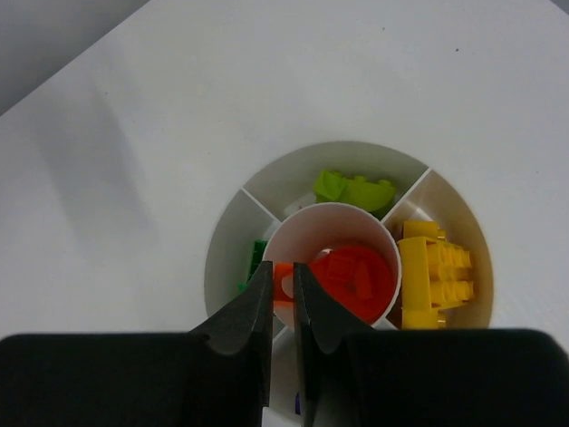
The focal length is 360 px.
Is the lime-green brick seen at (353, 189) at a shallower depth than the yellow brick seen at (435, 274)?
no
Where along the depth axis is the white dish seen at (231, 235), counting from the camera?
Depth: 22.0 cm.
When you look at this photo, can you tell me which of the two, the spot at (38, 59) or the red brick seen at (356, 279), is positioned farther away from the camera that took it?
Farther: the spot at (38, 59)
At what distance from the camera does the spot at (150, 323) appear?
About 30.1 cm.
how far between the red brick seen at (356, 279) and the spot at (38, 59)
Somewhere around 50.4 cm.
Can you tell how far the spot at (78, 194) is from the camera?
The camera is 35.8 cm from the spot at (78, 194).
